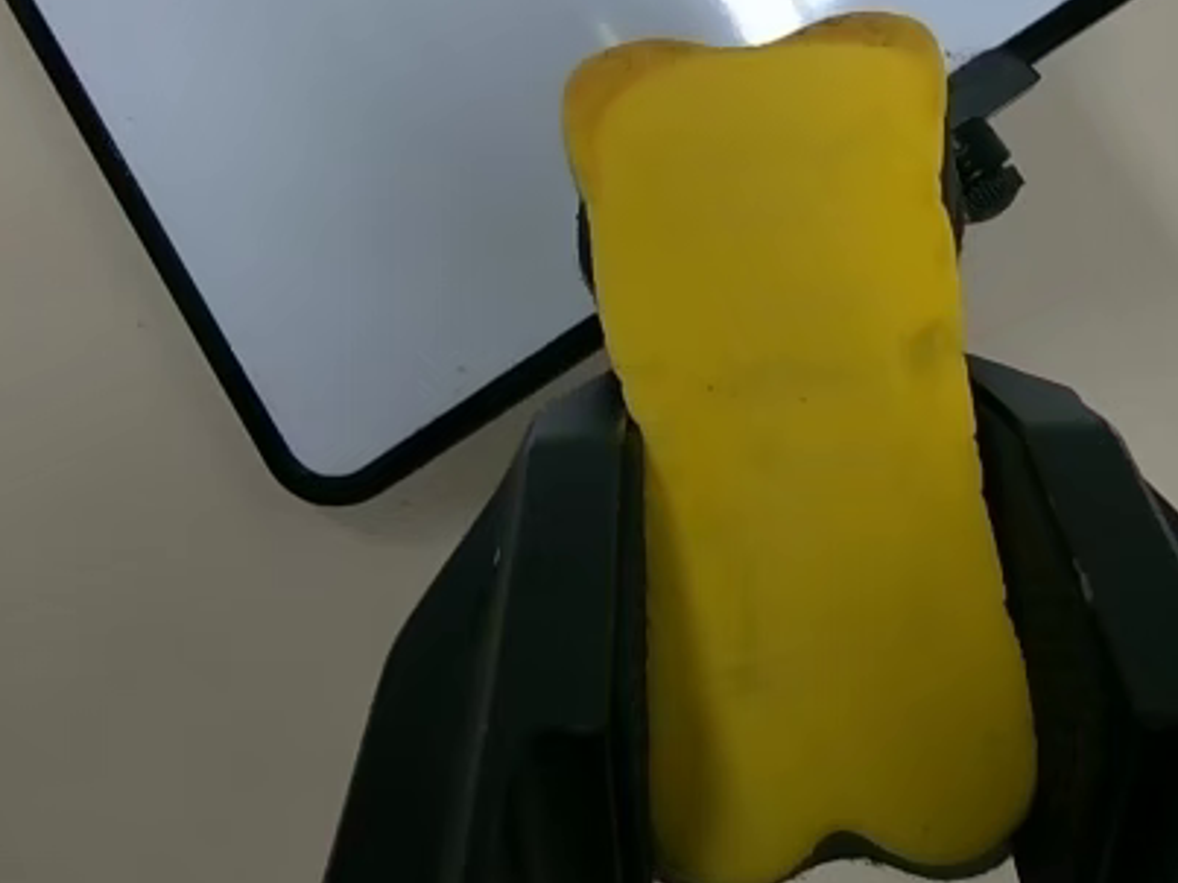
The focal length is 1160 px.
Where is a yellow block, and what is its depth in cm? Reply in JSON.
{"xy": [796, 597], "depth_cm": 7.4}
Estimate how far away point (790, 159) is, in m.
0.09
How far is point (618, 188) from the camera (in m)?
0.09
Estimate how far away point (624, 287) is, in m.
0.09
